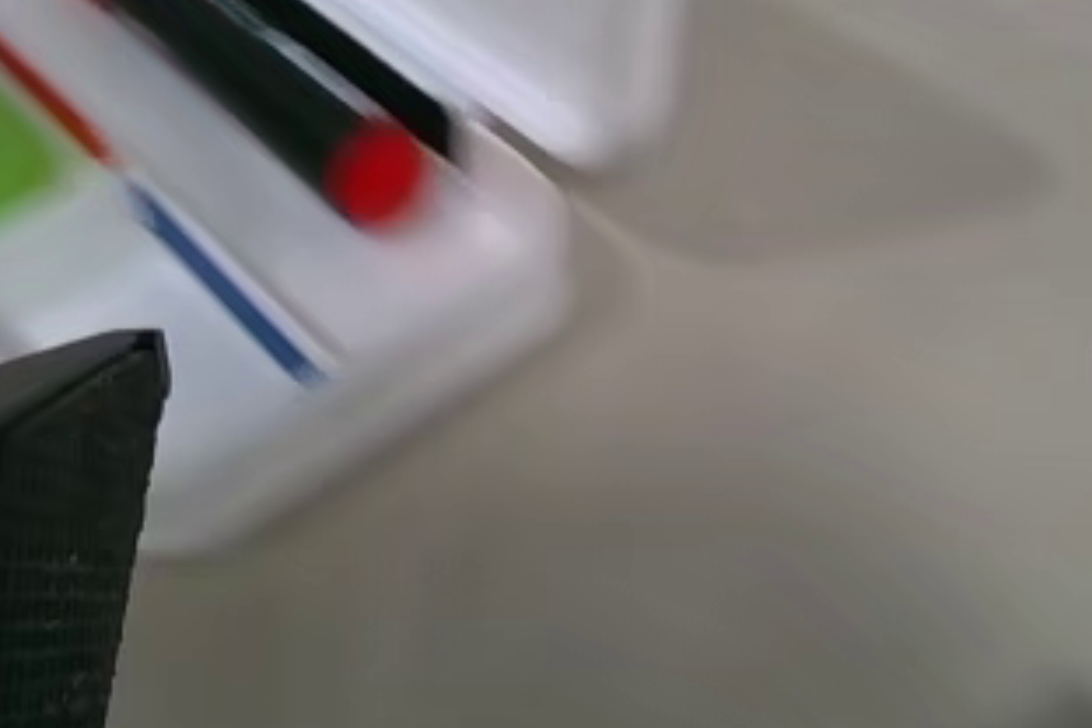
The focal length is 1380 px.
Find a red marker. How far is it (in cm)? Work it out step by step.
Position in the image: (355, 155)
Edge pixels: (203, 83), (261, 18)
Size in the image = √((261 - 203)² + (83 - 18)²) = 87 px
Real size ≈ 1.5 cm
Distance = focal length × real size / size in the image = 1380 × 1.5 / 87 = 23.8 cm
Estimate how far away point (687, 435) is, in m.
0.19
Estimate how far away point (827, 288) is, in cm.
21.2
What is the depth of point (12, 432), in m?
0.08
